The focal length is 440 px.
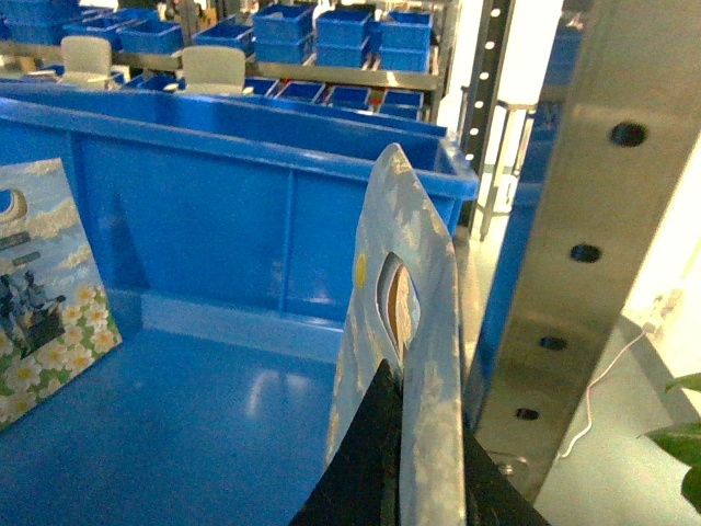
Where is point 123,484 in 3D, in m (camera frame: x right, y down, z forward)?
(-0.143, 0.126, 0.261)

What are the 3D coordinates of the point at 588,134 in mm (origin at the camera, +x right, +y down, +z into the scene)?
(83, -51, 161)

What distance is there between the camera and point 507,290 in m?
0.21

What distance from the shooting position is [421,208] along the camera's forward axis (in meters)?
0.09

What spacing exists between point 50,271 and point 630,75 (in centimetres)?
35.6

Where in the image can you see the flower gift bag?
(411, 328)

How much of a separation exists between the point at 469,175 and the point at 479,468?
1.060 ft

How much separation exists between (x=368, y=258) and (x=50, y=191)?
0.29 m

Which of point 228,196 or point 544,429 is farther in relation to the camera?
point 228,196

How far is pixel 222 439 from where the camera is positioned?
0.30 meters

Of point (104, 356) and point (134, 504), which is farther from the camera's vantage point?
point (104, 356)

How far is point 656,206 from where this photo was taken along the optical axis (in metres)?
0.17

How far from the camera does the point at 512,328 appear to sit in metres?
0.21

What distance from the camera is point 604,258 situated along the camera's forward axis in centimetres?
18.6

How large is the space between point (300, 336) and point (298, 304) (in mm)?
31

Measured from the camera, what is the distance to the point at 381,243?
119 millimetres

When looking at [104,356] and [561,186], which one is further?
[104,356]

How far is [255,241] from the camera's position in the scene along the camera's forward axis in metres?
0.38
